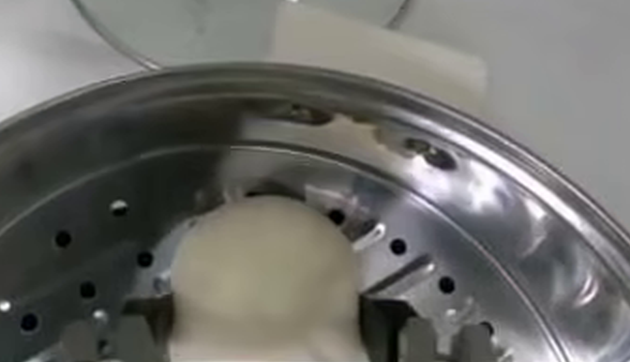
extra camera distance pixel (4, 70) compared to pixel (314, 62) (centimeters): 17.9
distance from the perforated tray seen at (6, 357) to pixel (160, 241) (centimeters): 7.2
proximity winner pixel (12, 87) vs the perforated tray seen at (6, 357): perforated tray seen at (6, 357)
